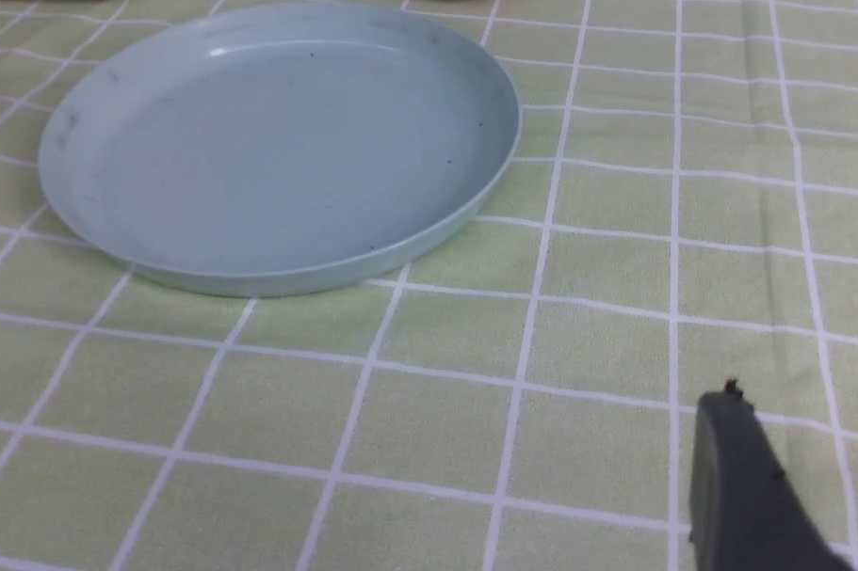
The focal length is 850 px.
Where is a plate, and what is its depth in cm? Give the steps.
Position in the image: (277, 149)
Edges: (39, 175), (520, 125)
Apparent size = sqrt((520 - 39)**2 + (175 - 125)**2) = 484 px
Physical size ~ 18.2 cm
Depth = focal length * physical size / apparent size = 850 * 18.2 / 484 = 32.0 cm
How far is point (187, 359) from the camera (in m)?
0.28
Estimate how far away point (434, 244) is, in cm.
30.6
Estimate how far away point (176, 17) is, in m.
0.44
